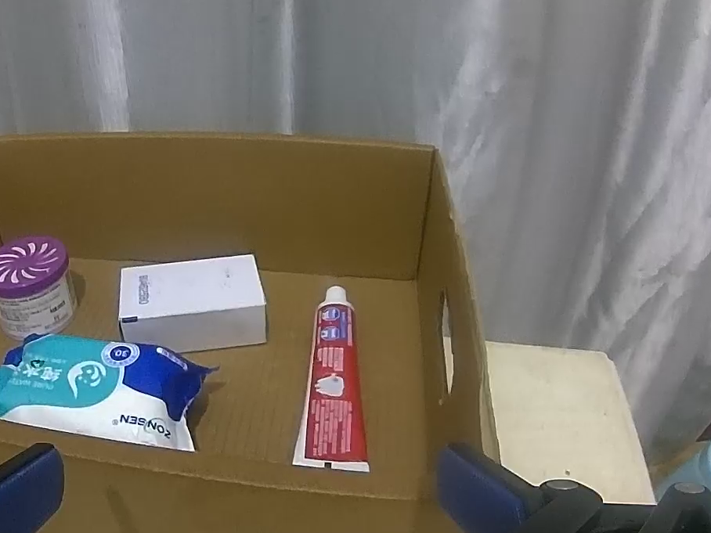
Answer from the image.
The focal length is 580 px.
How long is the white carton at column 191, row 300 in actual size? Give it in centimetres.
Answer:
9.2 cm
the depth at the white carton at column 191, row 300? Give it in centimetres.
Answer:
36.0 cm
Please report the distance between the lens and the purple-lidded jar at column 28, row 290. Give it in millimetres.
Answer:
351 mm
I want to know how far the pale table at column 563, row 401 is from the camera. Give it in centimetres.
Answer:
34.0 cm
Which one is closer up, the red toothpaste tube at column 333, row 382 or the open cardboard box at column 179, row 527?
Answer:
the open cardboard box
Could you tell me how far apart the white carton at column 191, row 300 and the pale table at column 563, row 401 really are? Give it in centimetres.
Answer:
25.0 cm
